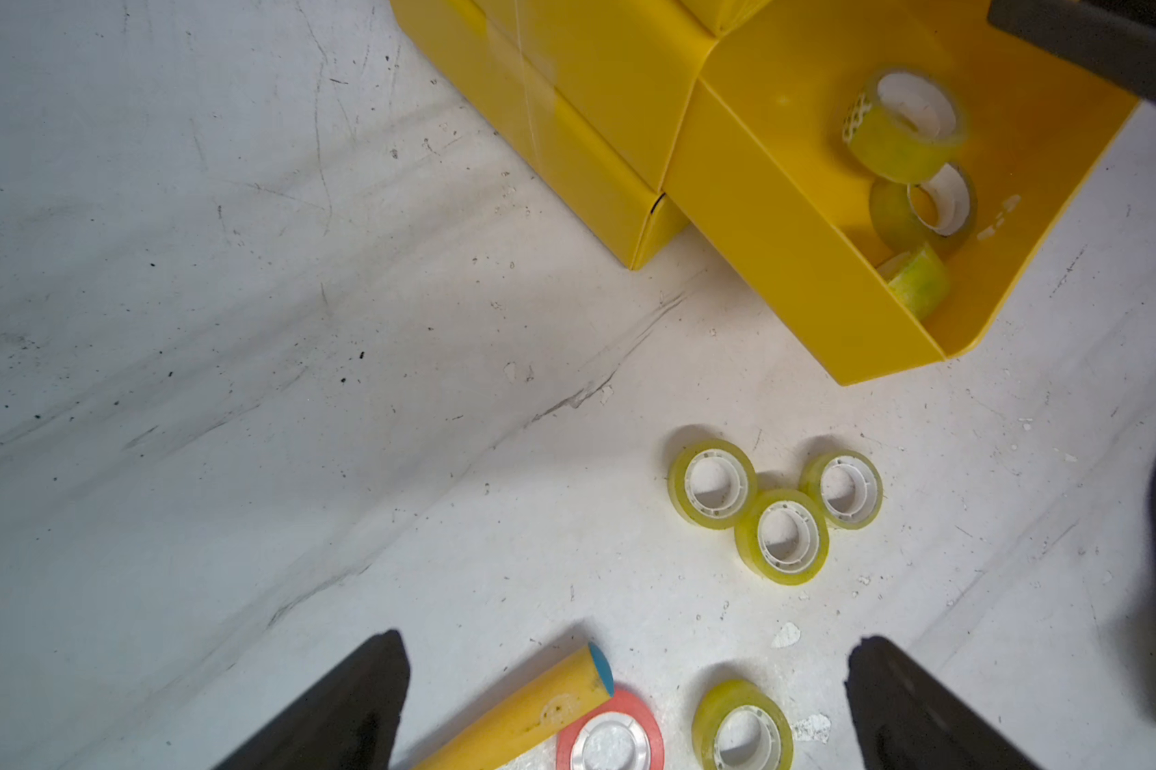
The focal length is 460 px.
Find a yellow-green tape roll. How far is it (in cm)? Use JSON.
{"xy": [742, 729], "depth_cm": 24.7}
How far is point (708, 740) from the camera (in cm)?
22.8
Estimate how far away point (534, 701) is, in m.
0.21
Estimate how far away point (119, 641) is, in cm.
21.2
